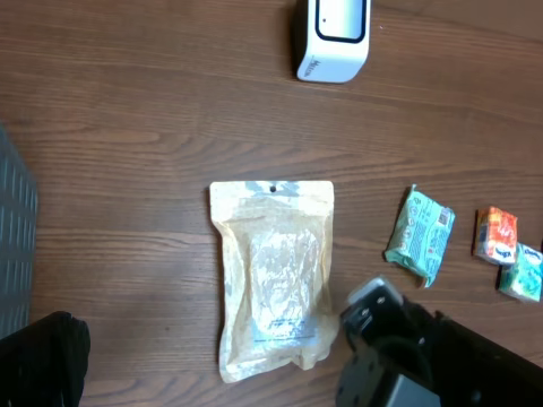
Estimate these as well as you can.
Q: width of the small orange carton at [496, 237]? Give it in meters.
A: 0.058 meters
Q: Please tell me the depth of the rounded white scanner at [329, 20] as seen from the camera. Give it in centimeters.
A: 46.7 centimeters
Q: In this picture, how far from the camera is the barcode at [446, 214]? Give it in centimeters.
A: 51.8 centimeters
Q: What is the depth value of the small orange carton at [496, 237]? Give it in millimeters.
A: 532 millimeters
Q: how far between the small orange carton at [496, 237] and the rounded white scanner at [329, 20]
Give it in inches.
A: 15.3 inches
